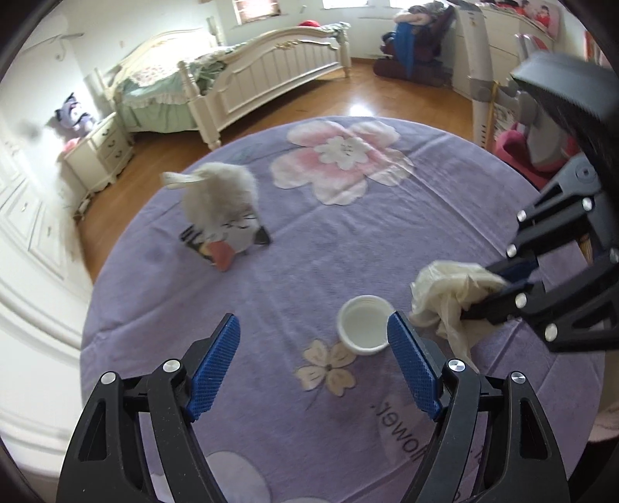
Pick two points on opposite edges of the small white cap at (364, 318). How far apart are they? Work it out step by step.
Physical span ≈ 3.8 cm
Opposite edges: (358, 355), (369, 294)
Apparent span = √((369 - 358)² + (355 - 294)²) = 62 px
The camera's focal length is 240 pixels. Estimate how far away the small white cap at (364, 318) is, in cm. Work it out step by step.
Depth = focal length · physical span / apparent span = 240 · 3.8 / 62 = 14.7 cm
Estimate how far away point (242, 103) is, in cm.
133.5
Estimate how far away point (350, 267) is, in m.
0.177
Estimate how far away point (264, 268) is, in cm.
18.7
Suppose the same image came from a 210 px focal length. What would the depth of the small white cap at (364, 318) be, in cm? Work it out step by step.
Depth = focal length · physical span / apparent span = 210 · 3.8 / 62 = 12.9 cm
